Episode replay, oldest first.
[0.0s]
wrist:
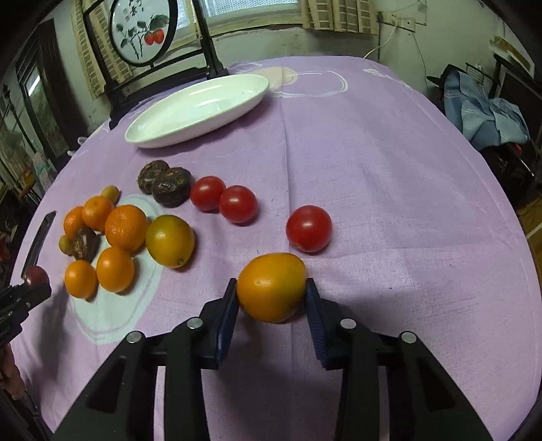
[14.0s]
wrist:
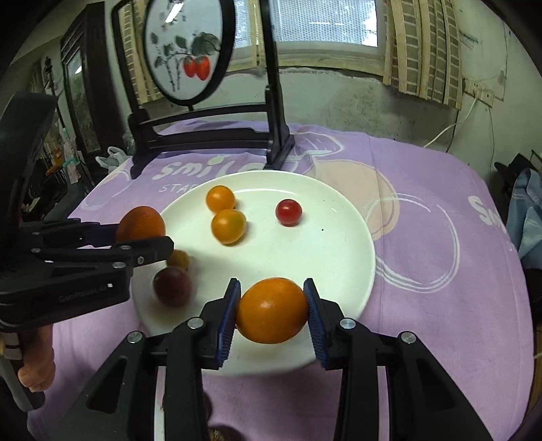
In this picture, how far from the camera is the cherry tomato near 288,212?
23.5 cm
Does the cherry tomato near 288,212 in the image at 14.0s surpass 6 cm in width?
no
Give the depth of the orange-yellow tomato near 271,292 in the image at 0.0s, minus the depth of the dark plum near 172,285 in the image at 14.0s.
-6.8 cm
